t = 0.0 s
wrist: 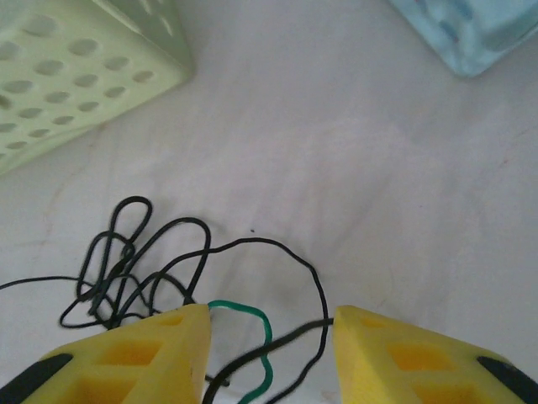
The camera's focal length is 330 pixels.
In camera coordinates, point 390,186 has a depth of 131 mm.
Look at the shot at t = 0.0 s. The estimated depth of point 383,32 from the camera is 130 mm.
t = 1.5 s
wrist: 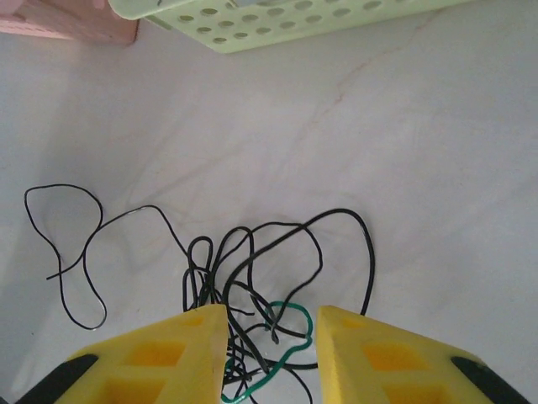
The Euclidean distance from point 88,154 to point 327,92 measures 214 mm.
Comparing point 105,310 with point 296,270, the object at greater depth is point 105,310.
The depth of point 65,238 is 302 mm.
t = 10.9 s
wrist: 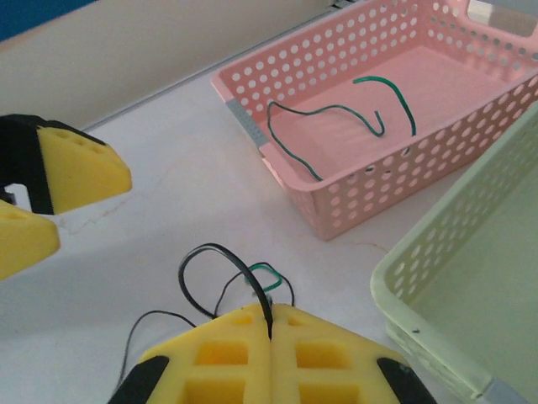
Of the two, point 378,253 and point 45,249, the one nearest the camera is point 45,249.
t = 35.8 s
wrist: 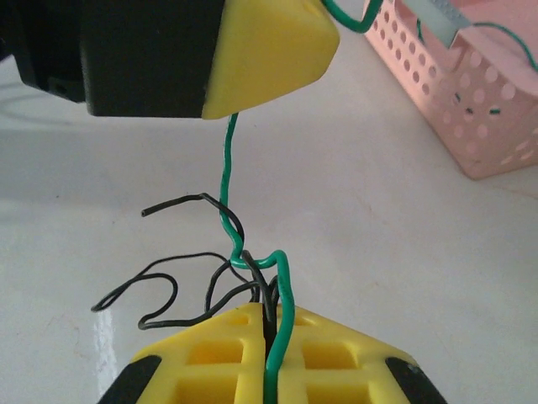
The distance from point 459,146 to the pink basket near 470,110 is 29 mm.
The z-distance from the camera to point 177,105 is 85 mm.
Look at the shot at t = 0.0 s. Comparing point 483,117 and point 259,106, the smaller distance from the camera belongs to point 483,117.
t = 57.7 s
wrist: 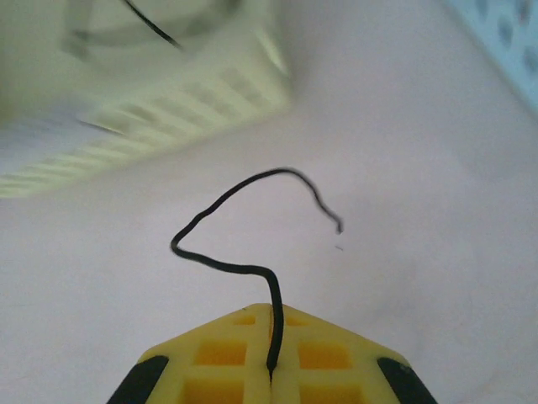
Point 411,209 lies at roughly 151 mm from the camera.
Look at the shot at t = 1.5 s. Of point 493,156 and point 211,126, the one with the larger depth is point 211,126.
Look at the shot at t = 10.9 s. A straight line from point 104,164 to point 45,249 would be 84 mm long.
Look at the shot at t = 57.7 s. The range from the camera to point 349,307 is 157 mm.
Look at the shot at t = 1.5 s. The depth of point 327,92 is 192 mm.
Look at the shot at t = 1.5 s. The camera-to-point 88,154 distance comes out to 286 mm.
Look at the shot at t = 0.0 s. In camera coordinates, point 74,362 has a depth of 62 mm.
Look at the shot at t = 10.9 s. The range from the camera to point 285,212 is 316 mm.
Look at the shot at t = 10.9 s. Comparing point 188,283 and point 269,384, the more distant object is point 188,283.
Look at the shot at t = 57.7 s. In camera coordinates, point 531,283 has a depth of 137 mm.
